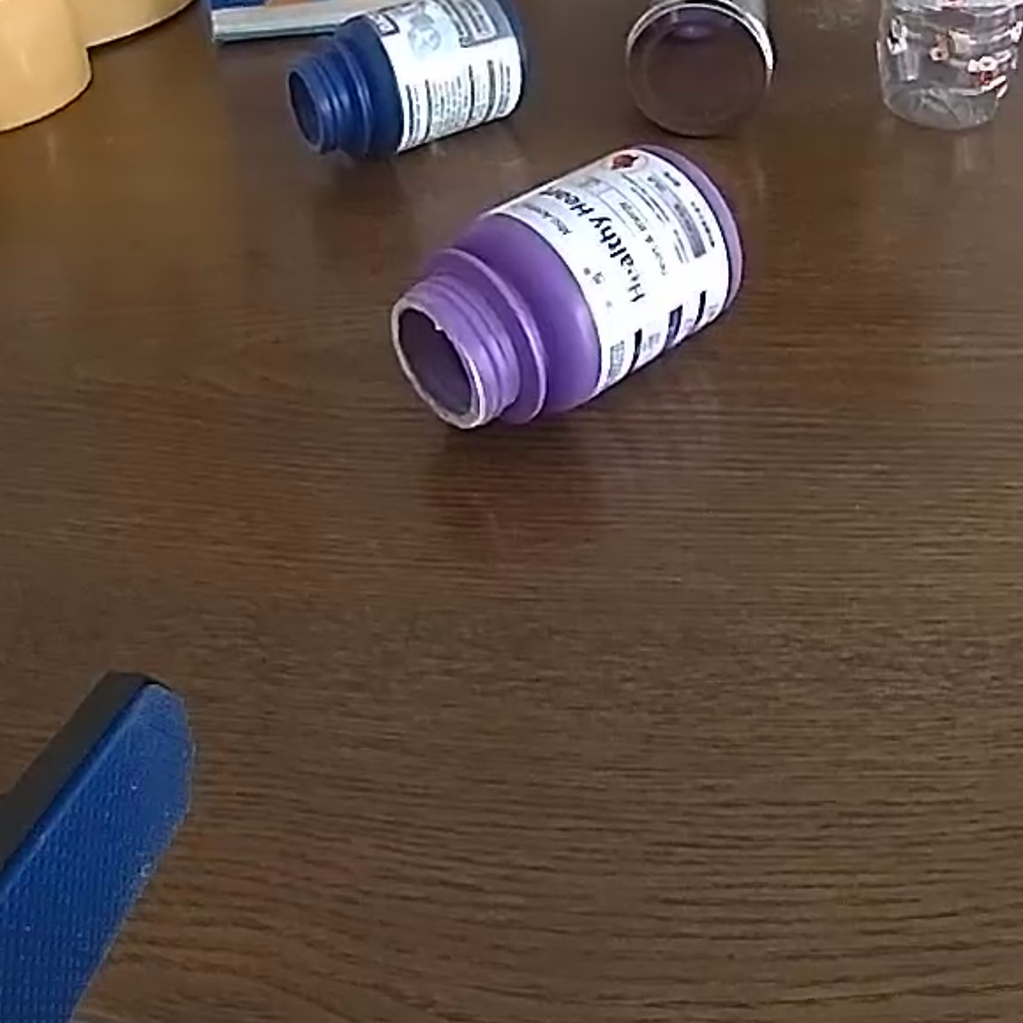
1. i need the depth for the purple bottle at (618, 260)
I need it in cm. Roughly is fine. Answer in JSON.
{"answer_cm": 30}
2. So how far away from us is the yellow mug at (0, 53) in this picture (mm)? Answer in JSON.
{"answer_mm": 481}
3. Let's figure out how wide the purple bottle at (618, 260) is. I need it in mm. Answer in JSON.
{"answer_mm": 59}
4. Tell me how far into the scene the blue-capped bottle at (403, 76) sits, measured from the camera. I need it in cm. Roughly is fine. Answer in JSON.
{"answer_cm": 43}
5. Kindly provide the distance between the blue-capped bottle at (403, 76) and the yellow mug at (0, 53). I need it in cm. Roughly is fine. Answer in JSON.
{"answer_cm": 25}
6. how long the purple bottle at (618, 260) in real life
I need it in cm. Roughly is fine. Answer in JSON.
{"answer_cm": 11}
